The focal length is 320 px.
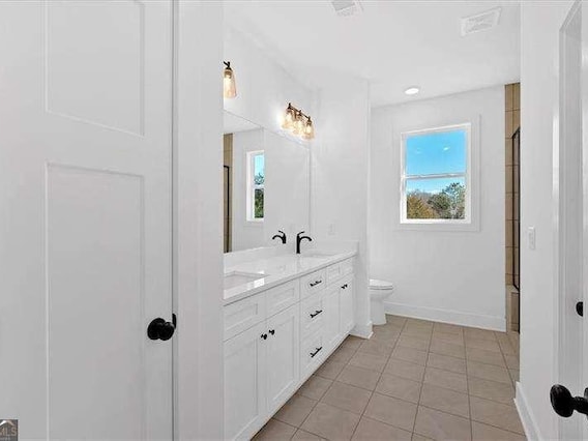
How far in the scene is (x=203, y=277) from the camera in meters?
1.20

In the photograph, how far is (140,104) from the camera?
0.99 m

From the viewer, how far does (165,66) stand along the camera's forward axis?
3.49ft

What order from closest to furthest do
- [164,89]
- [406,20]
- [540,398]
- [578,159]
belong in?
[164,89] < [578,159] < [540,398] < [406,20]

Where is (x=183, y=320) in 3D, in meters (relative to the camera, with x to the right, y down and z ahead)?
(-0.39, 0.35, 1.11)

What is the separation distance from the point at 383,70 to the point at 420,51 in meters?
0.43

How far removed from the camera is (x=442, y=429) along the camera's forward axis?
74.5 inches

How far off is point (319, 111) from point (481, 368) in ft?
9.59

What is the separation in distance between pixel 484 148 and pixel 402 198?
1.04m

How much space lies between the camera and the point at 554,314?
54.3 inches

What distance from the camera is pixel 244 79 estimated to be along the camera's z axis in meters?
2.51

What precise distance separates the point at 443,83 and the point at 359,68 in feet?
3.40

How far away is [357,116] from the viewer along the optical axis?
3.36 meters

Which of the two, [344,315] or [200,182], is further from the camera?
[344,315]

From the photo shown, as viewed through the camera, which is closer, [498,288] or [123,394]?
[123,394]

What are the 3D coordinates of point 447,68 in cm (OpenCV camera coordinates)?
(149, -148, 312)

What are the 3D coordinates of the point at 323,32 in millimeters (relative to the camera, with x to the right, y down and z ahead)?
(225, -1460, 2464)

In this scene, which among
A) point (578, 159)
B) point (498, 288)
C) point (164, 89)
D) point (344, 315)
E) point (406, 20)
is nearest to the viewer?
point (164, 89)

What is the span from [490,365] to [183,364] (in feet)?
8.77

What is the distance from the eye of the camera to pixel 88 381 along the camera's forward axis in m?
0.86

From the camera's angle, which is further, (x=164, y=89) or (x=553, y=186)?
(x=553, y=186)

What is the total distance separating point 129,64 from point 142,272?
2.13ft

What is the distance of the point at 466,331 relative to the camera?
352cm
